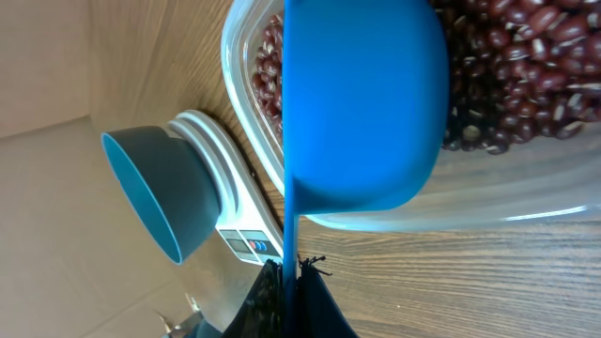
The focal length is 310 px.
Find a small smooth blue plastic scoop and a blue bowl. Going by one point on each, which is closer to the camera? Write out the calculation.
Small smooth blue plastic scoop: pixel (366, 62), depth ≈ 8.3 cm
Blue bowl: pixel (161, 173), depth ≈ 28.1 cm
Comparison: 8.3 < 28.1
Closer: small smooth blue plastic scoop
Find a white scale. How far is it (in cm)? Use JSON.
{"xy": [247, 226], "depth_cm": 36.5}
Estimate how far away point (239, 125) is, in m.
0.318
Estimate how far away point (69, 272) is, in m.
0.894
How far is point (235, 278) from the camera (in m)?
0.575
